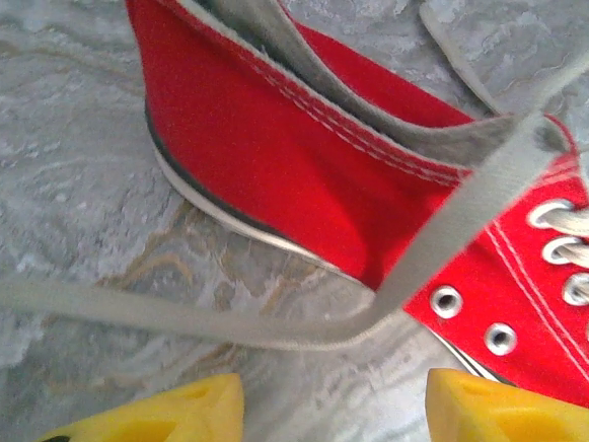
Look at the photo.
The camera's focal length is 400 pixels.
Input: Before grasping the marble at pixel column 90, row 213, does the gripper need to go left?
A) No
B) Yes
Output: B)
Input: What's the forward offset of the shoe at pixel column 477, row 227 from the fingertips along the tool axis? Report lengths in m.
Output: 0.006 m
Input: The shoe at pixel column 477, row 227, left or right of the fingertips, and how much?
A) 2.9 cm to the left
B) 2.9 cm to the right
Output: B)
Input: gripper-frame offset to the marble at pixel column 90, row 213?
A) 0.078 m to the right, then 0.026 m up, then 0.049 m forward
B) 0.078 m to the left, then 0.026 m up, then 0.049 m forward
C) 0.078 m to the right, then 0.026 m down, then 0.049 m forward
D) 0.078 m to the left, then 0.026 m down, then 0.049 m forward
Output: B)
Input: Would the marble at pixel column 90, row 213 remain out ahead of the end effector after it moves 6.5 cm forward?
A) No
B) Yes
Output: A)
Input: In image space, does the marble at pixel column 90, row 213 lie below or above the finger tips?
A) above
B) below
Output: A)
